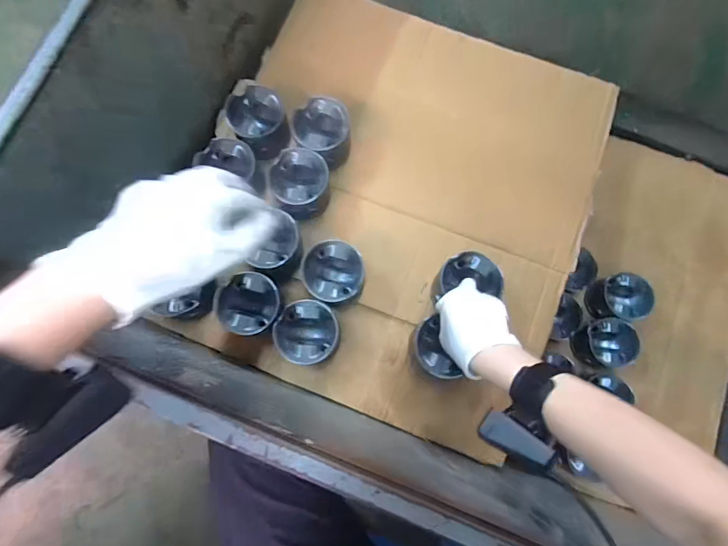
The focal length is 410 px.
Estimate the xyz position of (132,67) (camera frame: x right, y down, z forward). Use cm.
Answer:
(-27.5, -24.5, 49.0)

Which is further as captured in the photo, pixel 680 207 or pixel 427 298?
pixel 680 207

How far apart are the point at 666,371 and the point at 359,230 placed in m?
0.641

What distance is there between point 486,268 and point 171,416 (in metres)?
0.433

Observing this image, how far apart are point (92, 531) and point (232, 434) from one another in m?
0.960

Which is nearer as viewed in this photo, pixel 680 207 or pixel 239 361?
pixel 239 361

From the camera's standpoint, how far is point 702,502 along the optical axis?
0.282 meters

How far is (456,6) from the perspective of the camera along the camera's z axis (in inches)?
47.61

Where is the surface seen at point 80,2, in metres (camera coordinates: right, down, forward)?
(-0.280, -0.267, 0.406)

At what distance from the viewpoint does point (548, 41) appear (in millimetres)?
1187

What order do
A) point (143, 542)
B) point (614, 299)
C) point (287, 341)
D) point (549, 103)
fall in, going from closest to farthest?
point (287, 341) → point (549, 103) → point (614, 299) → point (143, 542)

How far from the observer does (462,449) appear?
24.26 inches

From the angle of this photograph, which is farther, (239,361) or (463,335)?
(239,361)

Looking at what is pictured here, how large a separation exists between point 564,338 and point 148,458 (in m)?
0.930

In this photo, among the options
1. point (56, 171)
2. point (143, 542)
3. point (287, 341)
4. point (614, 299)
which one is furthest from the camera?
point (143, 542)

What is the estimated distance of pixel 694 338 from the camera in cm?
79.7

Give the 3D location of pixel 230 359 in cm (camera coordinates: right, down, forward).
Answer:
(-20.2, 13.0, 62.2)

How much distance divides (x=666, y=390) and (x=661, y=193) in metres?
0.385

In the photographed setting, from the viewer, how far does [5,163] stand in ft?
1.275

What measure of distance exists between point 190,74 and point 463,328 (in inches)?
20.08

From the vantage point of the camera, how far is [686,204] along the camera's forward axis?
2.690 ft

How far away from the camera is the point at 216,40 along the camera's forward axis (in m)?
0.621

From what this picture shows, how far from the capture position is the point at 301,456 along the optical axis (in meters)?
0.329
